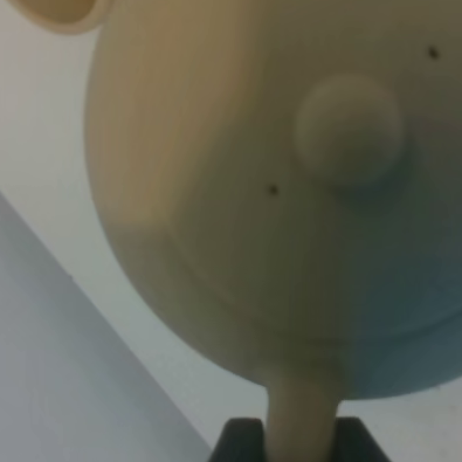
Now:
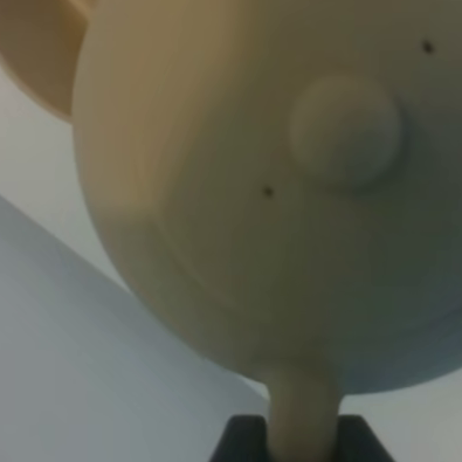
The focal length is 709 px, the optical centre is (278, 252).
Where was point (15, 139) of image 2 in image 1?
out of view
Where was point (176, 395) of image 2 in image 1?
[42, 327]
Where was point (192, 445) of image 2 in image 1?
[46, 381]
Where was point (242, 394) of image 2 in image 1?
[112, 342]
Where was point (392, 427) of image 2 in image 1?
[256, 406]
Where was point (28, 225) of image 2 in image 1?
out of view
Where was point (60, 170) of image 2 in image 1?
out of view
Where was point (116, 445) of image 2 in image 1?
out of view
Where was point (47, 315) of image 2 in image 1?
out of view
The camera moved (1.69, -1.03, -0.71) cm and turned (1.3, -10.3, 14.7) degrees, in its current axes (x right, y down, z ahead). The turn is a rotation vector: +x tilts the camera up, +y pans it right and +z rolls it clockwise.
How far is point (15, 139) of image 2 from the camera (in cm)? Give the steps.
Same point in image 1: out of view, so can't triangulate
Depth by eye ≈ 33.6 cm
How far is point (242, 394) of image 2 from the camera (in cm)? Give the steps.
Same point in image 1: (112, 342)
Lens distortion: small
Without the rotation = (112, 342) rotated by (-1.3, 10.3, -14.7) degrees = (270, 379)
Disparity in x = 270 - 242 = 28 px
Pixels from centre = 270 - 278 = -8 px
Depth = (focal length · move right - pixels from centre · move ahead) / disparity = (709 · 1.69 - (-8) · (-0.71)) / 28 = (1198.21 - 5.68) / 28 = 1192.53 / 28 = 42.6 cm
